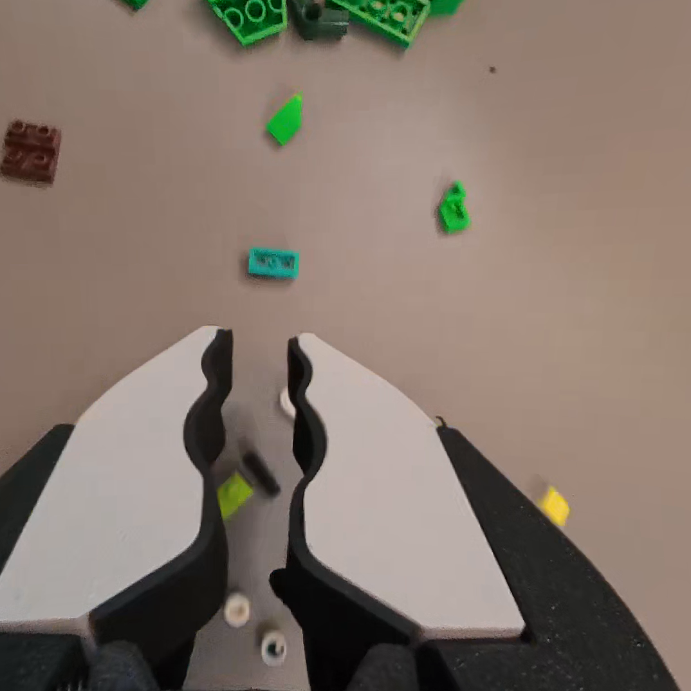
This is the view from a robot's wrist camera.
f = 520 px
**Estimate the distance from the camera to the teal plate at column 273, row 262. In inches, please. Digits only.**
6.6

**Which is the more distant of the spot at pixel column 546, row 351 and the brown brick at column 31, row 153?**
spot at pixel column 546, row 351

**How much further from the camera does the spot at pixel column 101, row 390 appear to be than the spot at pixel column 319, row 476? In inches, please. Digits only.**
2.8

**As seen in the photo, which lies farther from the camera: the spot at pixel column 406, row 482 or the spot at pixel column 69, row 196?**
spot at pixel column 69, row 196

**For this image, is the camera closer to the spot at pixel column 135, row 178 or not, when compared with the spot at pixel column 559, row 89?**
yes

